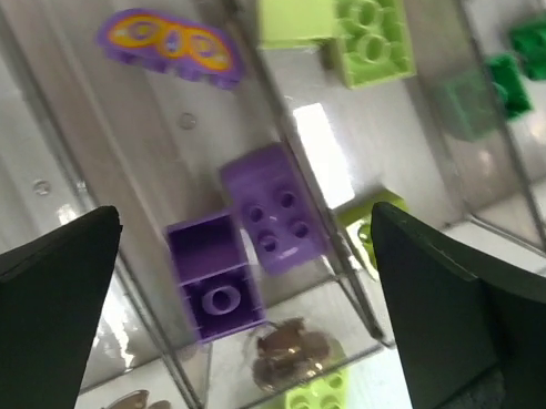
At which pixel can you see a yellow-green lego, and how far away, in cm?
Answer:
x=319, y=397, 22.3 cm
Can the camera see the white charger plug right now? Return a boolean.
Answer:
false
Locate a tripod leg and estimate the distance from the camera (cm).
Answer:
not visible
